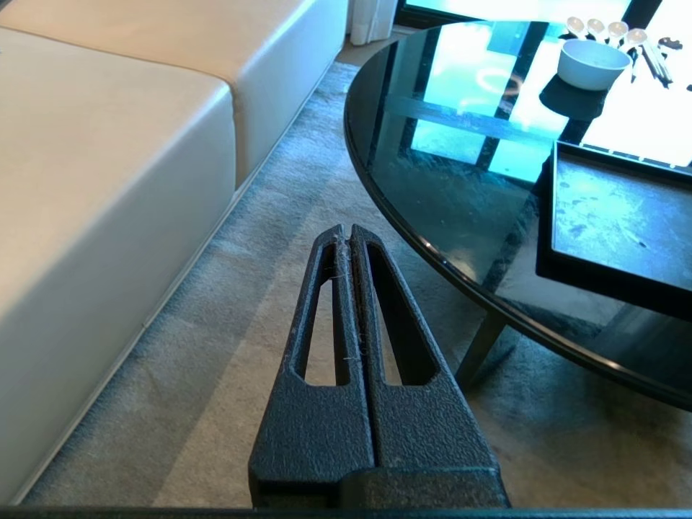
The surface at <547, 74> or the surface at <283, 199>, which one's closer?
surface at <547, 74>

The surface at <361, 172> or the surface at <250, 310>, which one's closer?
surface at <361, 172>

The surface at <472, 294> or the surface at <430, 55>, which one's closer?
surface at <472, 294>

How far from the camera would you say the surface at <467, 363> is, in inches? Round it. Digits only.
30

